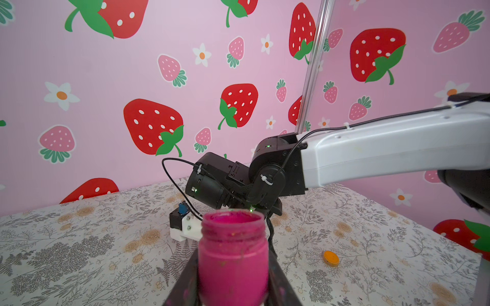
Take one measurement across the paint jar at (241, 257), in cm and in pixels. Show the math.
Physical size: about 2.9 cm
Endpoints: (198, 257), (268, 257)
Size in the image = 268 - 198 = 70 px
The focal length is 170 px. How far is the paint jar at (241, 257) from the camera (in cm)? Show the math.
Depth = focal length * physical size / size in the image = 170 * 2.9 / 70 = 7.0 cm
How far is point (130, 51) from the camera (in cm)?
47.9
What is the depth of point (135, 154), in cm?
57.9
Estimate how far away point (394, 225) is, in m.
0.52
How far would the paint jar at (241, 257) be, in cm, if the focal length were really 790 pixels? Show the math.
Depth = focal length * physical size / size in the image = 790 * 2.9 / 70 = 32.7 cm
